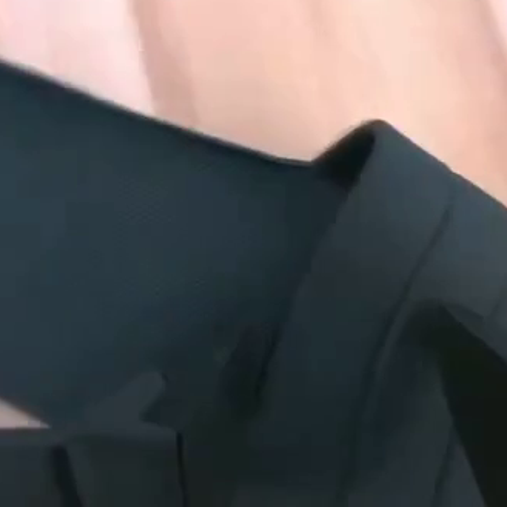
- TCP vertical move in camera frame for the strap at (356, 261): up
- forward gap from the gripper tips along the gripper's axis to the strap at (356, 261): 0.6 cm
